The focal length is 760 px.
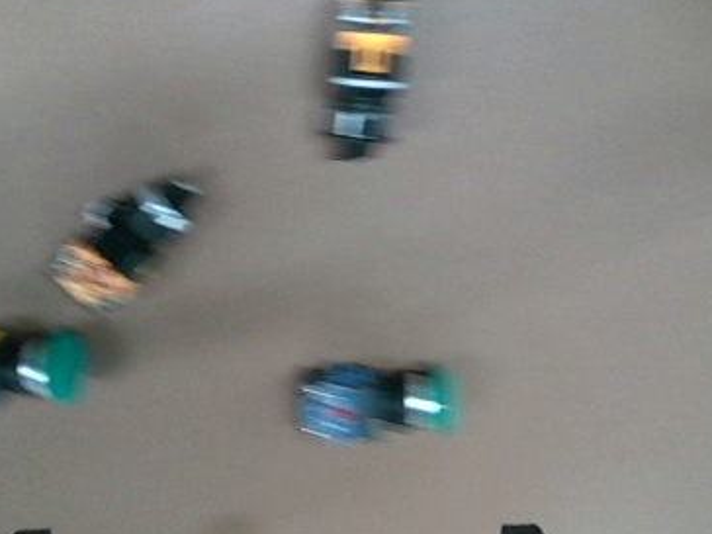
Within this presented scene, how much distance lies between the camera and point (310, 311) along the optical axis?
0.410 metres

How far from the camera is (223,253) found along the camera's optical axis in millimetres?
395

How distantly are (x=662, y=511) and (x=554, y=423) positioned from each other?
10.1cm

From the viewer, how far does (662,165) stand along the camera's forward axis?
400mm

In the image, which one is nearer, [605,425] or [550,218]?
[550,218]

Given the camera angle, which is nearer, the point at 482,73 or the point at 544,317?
the point at 482,73

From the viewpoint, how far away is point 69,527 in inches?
17.46

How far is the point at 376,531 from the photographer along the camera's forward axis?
46.4 cm

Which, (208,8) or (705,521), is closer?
(208,8)

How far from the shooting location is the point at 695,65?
38.3 centimetres

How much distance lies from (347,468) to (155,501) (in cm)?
11.5

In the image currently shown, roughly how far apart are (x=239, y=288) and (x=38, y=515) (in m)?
0.188

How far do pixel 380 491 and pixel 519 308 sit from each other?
0.456 ft

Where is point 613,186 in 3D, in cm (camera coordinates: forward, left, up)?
(40.1, -13.5, 4.2)

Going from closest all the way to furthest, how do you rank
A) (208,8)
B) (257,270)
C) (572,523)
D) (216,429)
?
(208,8) → (257,270) → (216,429) → (572,523)

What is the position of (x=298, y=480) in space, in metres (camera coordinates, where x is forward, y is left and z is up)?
(0.446, 0.034, -0.126)

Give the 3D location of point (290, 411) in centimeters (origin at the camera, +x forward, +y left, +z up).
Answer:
(43.0, 3.8, -8.2)

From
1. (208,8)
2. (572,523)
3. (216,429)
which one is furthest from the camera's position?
(572,523)

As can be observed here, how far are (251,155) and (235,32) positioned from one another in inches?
2.35

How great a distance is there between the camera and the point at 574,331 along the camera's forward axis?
1.406 ft

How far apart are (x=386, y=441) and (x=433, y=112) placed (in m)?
0.190

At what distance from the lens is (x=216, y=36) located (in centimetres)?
35.7

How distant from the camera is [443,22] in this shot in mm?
365
